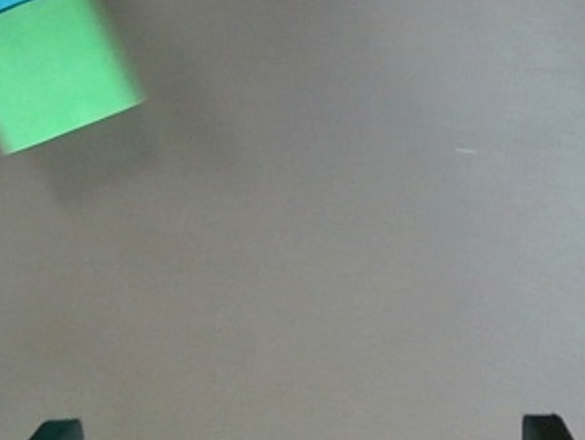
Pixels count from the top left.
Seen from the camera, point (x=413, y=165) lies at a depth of 16.4 inches.
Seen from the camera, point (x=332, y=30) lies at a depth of 15.7 inches.
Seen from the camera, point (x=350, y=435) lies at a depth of 18.0 inches.
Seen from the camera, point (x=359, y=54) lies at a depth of 15.8 inches.
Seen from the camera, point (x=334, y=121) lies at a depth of 16.2 inches.
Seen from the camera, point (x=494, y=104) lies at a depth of 16.0 inches.
